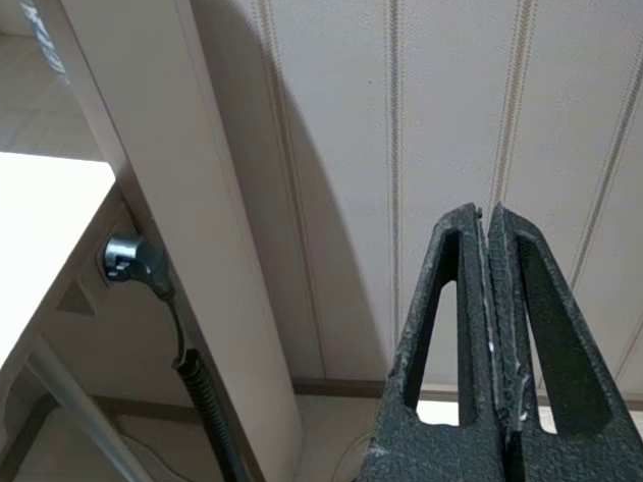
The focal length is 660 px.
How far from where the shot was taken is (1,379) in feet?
1.31

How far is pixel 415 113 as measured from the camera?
0.64m

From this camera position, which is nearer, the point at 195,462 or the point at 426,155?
the point at 426,155

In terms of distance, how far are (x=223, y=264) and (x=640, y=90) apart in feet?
1.41

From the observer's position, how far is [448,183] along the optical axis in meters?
0.70

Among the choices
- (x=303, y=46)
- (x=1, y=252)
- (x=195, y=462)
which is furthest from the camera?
(x=195, y=462)

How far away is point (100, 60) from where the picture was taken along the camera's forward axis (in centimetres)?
42.1

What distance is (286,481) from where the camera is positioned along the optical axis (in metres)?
1.05

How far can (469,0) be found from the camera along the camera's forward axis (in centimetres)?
53.9

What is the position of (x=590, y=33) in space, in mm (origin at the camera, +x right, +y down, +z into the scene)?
(227, -177, 533)

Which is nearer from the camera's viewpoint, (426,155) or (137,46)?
(137,46)

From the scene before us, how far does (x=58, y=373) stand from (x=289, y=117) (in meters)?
0.33

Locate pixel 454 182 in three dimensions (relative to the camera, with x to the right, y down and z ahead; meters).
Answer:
(0.143, -0.063, 0.697)

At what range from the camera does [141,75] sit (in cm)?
47.6

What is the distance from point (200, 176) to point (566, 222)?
39.1 cm

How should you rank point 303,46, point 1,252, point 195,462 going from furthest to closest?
point 195,462 > point 303,46 > point 1,252

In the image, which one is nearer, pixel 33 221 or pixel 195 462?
pixel 33 221

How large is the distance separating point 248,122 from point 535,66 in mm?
297

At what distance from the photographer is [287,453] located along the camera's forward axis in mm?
1055

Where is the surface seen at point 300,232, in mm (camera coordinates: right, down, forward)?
(-24, -10, 826)

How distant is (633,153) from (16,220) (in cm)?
52.9

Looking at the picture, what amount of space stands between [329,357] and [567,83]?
0.62 m

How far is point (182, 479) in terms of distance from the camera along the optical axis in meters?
1.15
